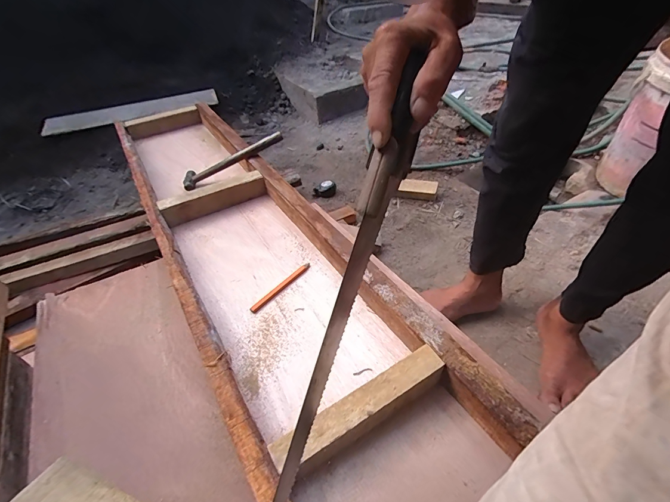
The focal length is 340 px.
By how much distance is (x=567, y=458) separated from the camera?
18.7cm

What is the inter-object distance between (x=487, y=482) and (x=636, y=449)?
28.7cm

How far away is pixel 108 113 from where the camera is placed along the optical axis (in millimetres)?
1629

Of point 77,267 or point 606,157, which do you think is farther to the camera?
point 606,157

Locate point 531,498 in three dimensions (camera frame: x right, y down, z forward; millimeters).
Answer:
(112, 141, 194)

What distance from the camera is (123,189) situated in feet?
4.485

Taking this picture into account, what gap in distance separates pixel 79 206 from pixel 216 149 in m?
0.631

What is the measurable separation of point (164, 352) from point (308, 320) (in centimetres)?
24.0

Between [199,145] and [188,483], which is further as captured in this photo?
[199,145]

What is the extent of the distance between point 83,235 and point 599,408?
1212 millimetres

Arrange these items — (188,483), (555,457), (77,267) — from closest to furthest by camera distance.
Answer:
1. (555,457)
2. (188,483)
3. (77,267)

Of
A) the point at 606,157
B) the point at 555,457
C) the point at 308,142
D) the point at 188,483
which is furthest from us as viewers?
the point at 308,142

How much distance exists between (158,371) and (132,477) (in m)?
0.147

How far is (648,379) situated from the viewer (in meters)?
0.165

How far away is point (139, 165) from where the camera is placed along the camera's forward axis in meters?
0.915

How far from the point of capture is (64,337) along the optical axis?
58.6 cm

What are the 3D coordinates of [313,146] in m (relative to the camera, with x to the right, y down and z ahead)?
(-0.094, -0.456, 1.499)

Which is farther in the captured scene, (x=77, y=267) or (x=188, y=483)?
(x=77, y=267)

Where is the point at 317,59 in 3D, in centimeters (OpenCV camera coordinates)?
(-10.1, -111.6, 200.3)

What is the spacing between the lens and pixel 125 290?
0.670m

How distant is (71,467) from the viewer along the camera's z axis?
0.342m

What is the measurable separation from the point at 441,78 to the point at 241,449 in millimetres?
421

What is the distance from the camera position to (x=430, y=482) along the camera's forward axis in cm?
39.9
